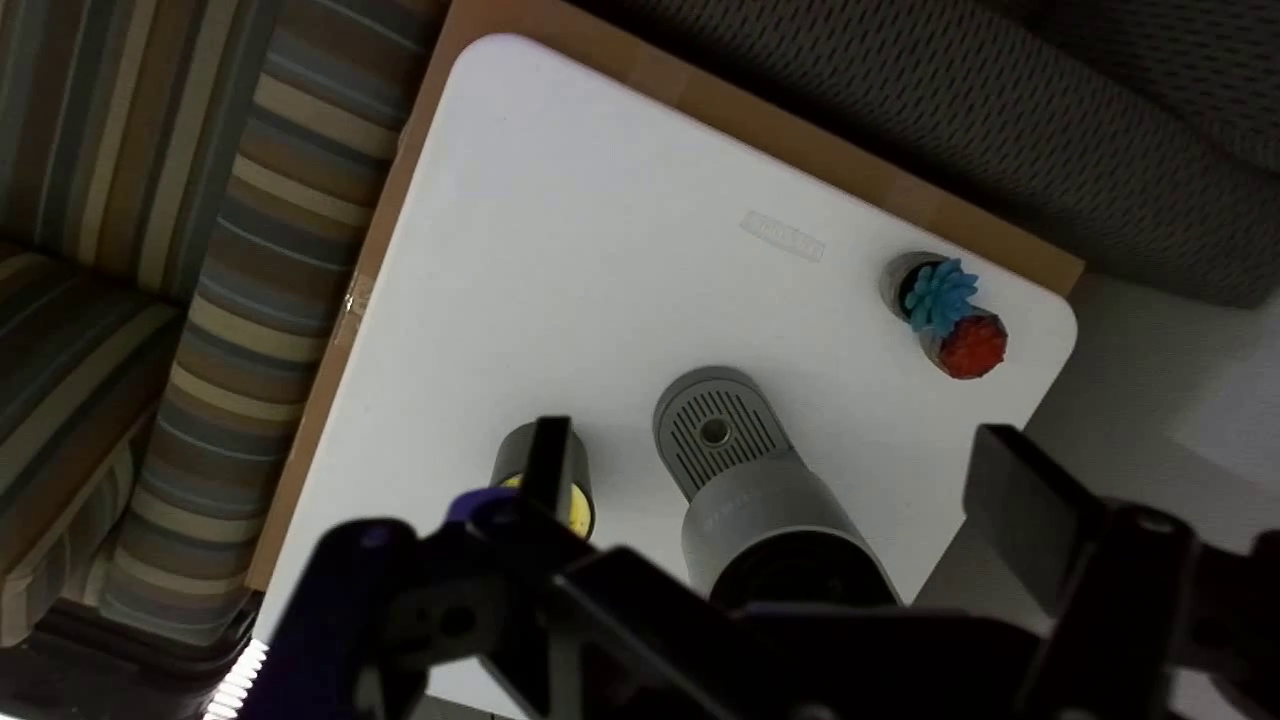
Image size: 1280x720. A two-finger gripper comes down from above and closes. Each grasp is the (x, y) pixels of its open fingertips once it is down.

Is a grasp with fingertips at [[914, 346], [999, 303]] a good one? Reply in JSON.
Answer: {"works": true}

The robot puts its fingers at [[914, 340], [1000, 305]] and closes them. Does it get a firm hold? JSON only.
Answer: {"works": true}

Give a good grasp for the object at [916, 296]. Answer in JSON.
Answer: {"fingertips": [[896, 340], [981, 285]]}

